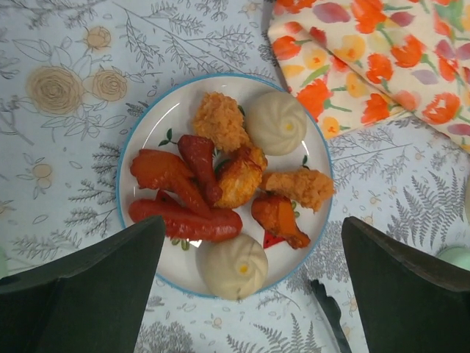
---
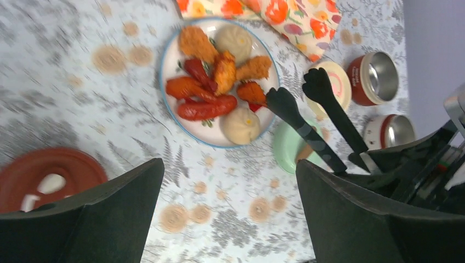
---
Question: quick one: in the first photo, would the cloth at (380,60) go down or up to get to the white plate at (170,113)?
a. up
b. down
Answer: b

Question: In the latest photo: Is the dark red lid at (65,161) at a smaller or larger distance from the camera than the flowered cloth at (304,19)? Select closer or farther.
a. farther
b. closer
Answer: b

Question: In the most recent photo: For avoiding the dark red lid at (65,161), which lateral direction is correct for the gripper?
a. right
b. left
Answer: a

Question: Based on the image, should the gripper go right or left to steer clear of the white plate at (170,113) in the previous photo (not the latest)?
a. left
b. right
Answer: b

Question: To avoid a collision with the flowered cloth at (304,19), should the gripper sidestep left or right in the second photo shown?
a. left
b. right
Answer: a

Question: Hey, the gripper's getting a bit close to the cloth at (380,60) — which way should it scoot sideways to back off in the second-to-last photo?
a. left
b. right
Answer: a

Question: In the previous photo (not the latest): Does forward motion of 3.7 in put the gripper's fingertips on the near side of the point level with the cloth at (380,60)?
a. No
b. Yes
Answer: b

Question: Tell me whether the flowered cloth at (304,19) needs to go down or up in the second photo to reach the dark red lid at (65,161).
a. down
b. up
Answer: a

